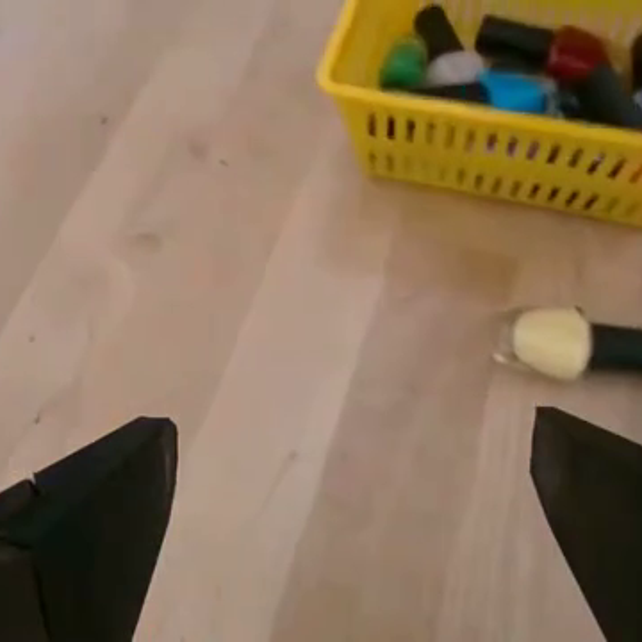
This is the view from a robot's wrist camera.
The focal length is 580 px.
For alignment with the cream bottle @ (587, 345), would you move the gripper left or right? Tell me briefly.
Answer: From what I can see, right.
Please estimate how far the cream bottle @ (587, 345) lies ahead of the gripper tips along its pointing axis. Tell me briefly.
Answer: Still 8.3 cm.
